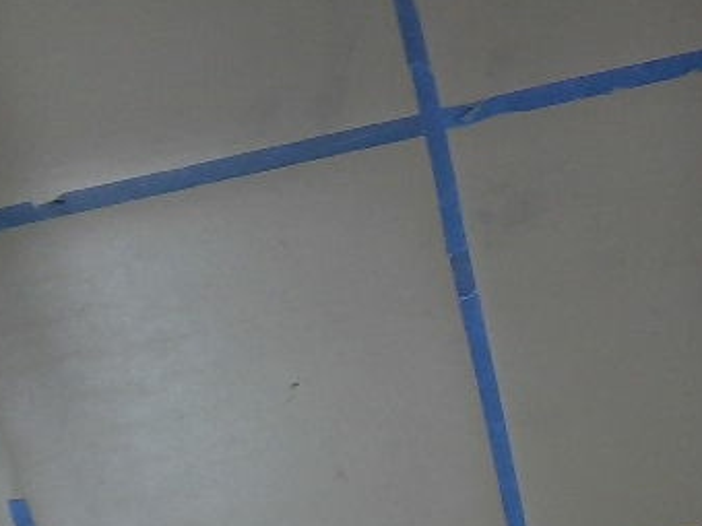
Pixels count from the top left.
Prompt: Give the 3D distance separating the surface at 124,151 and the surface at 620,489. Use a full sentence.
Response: The real-world distance between the surface at 124,151 and the surface at 620,489 is approximately 294 mm.

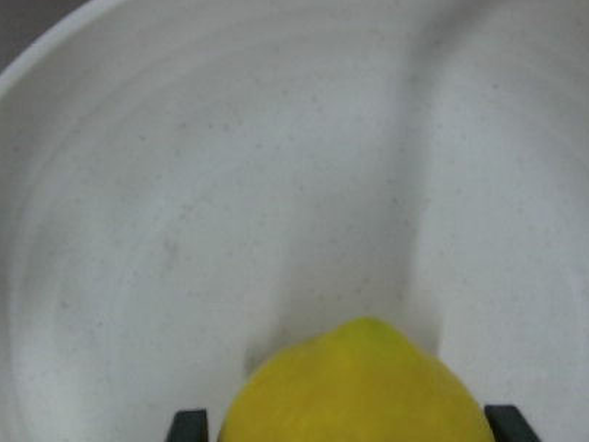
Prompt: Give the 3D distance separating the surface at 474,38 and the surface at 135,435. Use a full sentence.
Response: The real-world distance between the surface at 474,38 and the surface at 135,435 is approximately 121 mm.

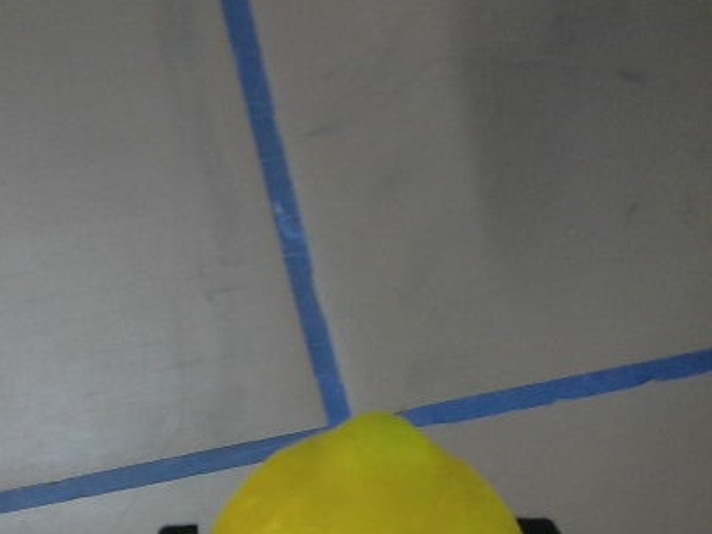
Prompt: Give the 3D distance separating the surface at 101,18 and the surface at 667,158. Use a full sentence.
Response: The real-world distance between the surface at 101,18 and the surface at 667,158 is approximately 205 mm.

